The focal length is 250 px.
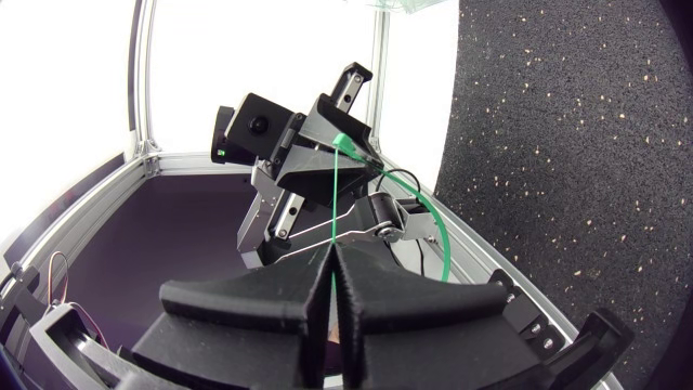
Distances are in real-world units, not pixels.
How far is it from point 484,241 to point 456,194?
0.11 m

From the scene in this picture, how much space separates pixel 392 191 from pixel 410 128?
166 millimetres

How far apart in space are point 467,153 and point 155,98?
863 mm

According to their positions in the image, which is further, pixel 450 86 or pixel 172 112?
pixel 172 112

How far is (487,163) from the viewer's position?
33.0 centimetres

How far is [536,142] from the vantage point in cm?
23.7

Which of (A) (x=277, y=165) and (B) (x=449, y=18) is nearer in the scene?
(A) (x=277, y=165)

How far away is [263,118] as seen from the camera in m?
0.19

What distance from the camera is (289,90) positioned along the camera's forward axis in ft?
2.31

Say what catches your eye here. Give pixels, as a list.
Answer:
- strap [335, 206]

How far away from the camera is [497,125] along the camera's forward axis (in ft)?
1.00

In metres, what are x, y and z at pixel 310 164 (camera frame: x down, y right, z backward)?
(-0.011, -0.015, -0.145)

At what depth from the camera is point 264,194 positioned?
273mm

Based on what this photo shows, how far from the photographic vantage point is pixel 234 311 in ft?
0.12

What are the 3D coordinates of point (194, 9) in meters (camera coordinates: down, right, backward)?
(-0.534, -0.436, -0.521)

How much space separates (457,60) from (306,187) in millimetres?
386

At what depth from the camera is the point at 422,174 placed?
53.7cm

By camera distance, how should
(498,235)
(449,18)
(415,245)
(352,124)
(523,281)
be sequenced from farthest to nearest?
(415,245) > (449,18) > (498,235) > (523,281) > (352,124)
